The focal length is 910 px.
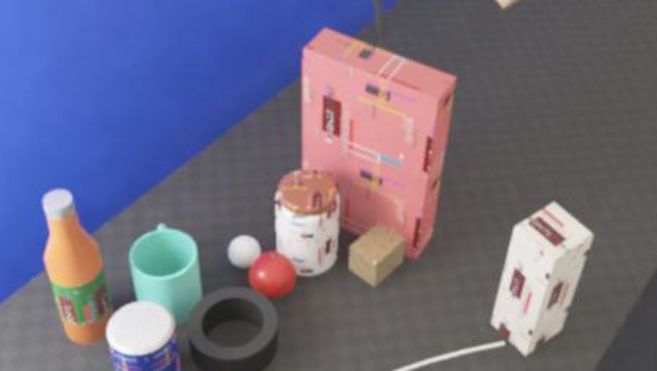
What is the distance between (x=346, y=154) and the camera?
4.027ft

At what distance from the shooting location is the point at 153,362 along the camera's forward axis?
3.524ft

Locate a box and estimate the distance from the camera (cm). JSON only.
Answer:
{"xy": [540, 277], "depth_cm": 108.2}

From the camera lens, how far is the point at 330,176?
1.273m

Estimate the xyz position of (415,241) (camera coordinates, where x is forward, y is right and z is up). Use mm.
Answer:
(1268, 121, -77)

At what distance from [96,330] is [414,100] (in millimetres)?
488

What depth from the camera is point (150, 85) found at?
139.5 centimetres

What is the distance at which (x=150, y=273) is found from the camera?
123.8 cm

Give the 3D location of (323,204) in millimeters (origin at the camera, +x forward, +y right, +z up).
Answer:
(1182, -6, -24)

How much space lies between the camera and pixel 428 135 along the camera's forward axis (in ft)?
3.697

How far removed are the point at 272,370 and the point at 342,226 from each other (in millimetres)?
255

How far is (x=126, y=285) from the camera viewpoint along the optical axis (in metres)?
1.257

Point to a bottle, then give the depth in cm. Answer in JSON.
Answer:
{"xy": [76, 272], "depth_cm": 109.4}

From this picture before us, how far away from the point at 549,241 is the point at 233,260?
0.435 meters

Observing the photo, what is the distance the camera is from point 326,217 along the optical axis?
1.193m
